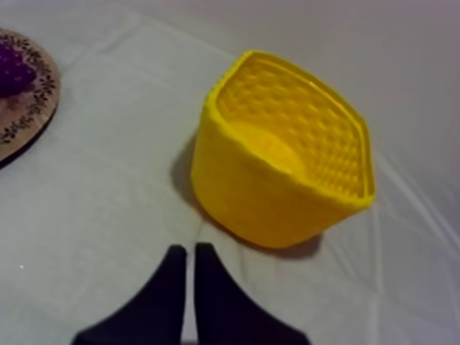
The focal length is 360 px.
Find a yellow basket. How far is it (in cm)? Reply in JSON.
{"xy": [283, 181], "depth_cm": 27.0}
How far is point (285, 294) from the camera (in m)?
0.32
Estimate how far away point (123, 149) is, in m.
0.37
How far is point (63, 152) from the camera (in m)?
0.33
